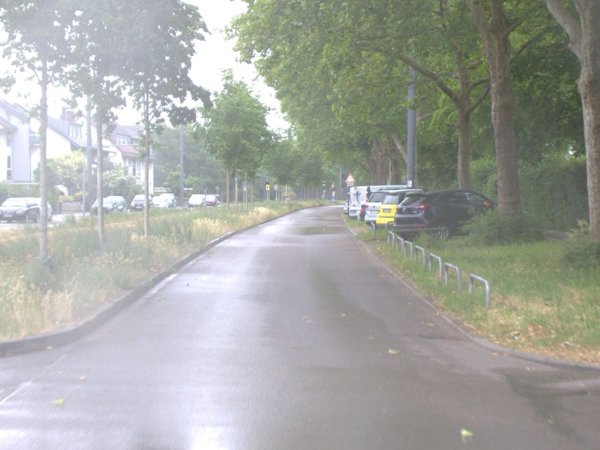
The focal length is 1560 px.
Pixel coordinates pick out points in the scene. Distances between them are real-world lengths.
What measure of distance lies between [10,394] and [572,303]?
8.76 metres

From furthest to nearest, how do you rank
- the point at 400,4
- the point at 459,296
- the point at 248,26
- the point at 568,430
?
the point at 248,26 → the point at 400,4 → the point at 459,296 → the point at 568,430

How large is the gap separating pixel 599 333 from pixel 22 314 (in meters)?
6.21

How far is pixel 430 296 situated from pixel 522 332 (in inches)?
279

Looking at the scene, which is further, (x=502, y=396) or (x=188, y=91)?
(x=188, y=91)

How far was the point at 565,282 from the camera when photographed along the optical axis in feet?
78.8

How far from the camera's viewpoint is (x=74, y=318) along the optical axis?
16.8 m

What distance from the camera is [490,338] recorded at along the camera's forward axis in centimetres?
1800

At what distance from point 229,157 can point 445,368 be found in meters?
53.2

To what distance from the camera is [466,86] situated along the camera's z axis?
202ft

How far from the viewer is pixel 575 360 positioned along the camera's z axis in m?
15.5

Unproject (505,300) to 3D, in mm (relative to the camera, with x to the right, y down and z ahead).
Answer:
(2764, 1017, 20981)

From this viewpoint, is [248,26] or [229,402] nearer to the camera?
[229,402]

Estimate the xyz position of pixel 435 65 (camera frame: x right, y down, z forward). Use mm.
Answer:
(4519, -5286, 51921)

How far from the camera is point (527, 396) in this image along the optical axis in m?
12.7

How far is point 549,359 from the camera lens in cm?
1551

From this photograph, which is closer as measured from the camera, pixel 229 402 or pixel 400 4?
pixel 229 402

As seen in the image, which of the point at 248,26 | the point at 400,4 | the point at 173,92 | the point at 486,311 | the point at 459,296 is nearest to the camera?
the point at 486,311

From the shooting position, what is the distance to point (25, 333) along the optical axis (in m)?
15.2

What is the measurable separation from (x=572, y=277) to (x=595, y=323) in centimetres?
774

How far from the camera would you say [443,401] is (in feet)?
39.7

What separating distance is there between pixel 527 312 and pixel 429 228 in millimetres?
22686

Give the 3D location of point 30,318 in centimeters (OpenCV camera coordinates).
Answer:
(-281, 97, 1622)
